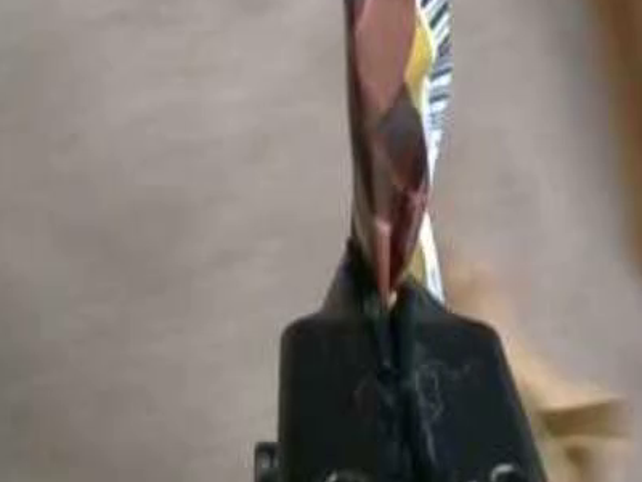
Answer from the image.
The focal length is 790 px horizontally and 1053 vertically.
> Looking at this photo, what's the depth of pixel 231,31?
Options: 125 cm | 71 cm | 40 cm
40 cm
> Depth of pixel 596,87 from the viewer?
Options: 192 cm | 50 cm | 25 cm | 98 cm
98 cm
> Next: pixel 204,455 or pixel 491,193, which is closer to the camera?
Options: pixel 491,193 | pixel 204,455
pixel 204,455
> How far does the camera sit from pixel 230,188?
Options: 87 cm | 57 cm | 24 cm | 37 cm
37 cm
> Tell me how far into the scene pixel 77,251 sits, measured from the camera.
Options: 47 cm | 28 cm
28 cm
> What distance is there between pixel 204,455 and pixel 469,74?
Options: 44 cm | 76 cm
44 cm
> what is distance of pixel 469,74 to the camera
Options: 67 cm | 115 cm | 196 cm | 40 cm
67 cm
